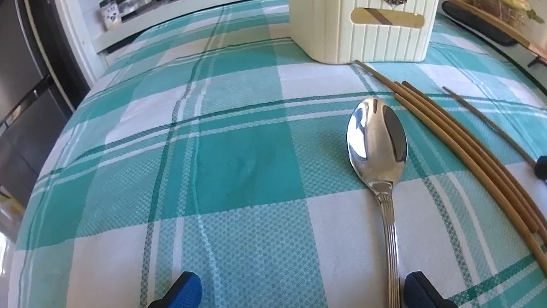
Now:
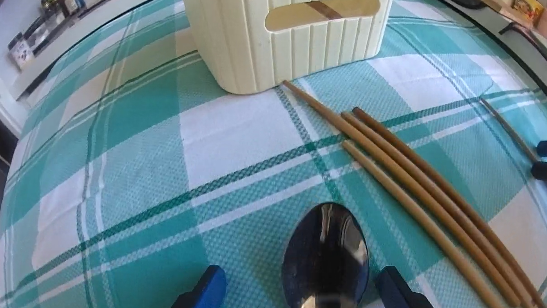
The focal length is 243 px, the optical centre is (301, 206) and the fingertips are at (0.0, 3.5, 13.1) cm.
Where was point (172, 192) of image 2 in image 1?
[269, 99]
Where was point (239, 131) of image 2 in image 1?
[323, 79]
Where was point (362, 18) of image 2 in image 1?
[412, 29]
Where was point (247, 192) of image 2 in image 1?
[326, 105]
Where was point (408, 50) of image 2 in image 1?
[447, 63]
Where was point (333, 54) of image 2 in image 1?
[391, 51]
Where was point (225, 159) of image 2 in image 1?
[312, 89]
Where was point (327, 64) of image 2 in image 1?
[386, 57]
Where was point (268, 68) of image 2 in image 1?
[347, 48]
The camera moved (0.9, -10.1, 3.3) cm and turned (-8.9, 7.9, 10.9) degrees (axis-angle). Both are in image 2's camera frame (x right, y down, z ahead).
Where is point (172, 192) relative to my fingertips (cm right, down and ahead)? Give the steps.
In image 1: (269, 99)
Lens distortion: significant, but it mostly cancels in the depth
Corrected for the turn = (269, 99) rotated by (8.9, -7.9, -10.9) degrees = (204, 58)
Parallax in y = 58 − 192 = -134 px
Pixels from centre = 58 − 206 = -148 px
Depth = (focal length × move down − pixels from centre × move ahead) ÷ parallax = (243 × (-10.1) − (-148) × 3.3) ÷ (-134) = (-2454.3 − (-488.4)) ÷ (-134) = -1965.9 ÷ (-134) = 14.7 cm
Right of the camera ≈ -8.7 cm
Down from the camera ≈ -0.9 cm
Offset = (right, down, depth) − fingertips = (-8.7, -0.9, 14.7) − (0.0, 3.5, 13.1) = (-8.7, -4.4, 1.6) cm
Between the fingers? no
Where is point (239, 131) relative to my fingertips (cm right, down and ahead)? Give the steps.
In image 1: (323, 79)
Lens distortion: too large to triangulate
Depth by eye ≈ 15.5 cm
Right of the camera ≈ -4.2 cm
Down from the camera ≈ -5.0 cm
Offset = (right, down, depth) − fingertips = (-4.2, -5.0, 15.5) − (0.0, 3.5, 13.1) = (-4.2, -8.5, 2.4) cm
Between the fingers? no
